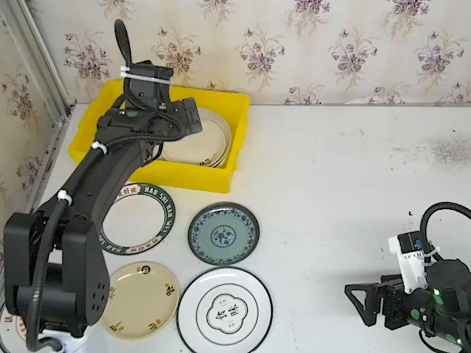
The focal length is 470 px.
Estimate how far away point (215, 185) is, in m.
1.05
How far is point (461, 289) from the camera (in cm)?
60.3
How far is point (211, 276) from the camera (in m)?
0.91
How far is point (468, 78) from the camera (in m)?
1.25
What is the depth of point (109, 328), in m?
0.84
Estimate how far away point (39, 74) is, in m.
1.13
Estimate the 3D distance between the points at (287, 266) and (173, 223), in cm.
25.8
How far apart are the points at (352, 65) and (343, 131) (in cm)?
17.7
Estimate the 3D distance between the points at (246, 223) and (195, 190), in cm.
15.2
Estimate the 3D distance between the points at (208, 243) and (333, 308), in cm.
28.7
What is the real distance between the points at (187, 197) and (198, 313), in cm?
26.5
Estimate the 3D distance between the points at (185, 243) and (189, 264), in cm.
4.8
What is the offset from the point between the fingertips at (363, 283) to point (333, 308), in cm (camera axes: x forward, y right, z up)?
5.2, -4.6, -6.2
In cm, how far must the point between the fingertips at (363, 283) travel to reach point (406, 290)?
10.5
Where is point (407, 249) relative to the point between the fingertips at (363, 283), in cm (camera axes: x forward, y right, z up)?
-9.0, 5.1, 7.8
